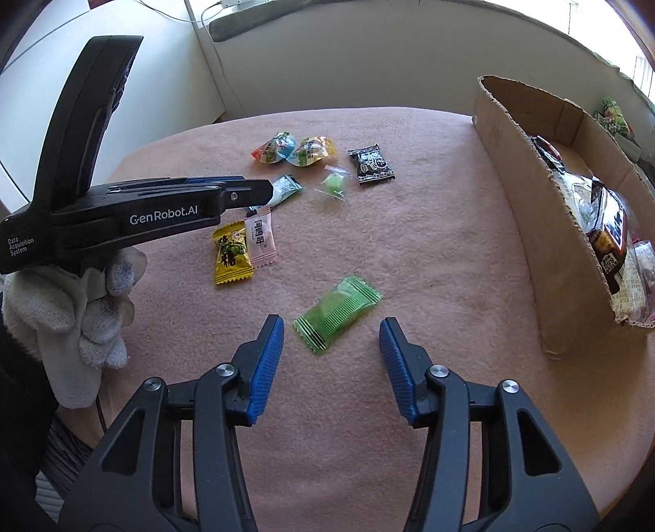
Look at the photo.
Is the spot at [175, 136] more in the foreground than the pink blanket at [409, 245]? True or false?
False.
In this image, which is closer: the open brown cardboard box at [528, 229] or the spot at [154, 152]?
open brown cardboard box at [528, 229]
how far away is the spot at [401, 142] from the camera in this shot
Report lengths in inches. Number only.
8.4
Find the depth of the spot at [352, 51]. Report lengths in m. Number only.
0.465
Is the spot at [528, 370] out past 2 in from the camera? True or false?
True.
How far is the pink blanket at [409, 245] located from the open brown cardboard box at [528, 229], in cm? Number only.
8.4
